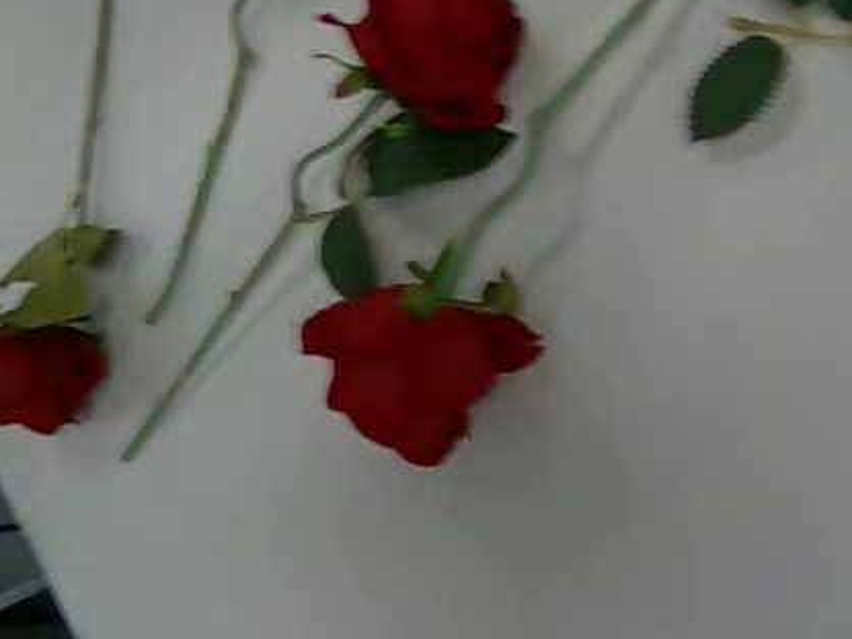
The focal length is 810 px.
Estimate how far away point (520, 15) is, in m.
0.356
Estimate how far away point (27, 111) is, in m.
0.559
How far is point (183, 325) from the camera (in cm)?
45.8
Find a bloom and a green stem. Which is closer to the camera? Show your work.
Bloom: at (417, 389), depth: about 29.9 cm
Green stem: at (540, 120), depth: about 35.4 cm
Comparison: 29.9 < 35.4
Answer: bloom
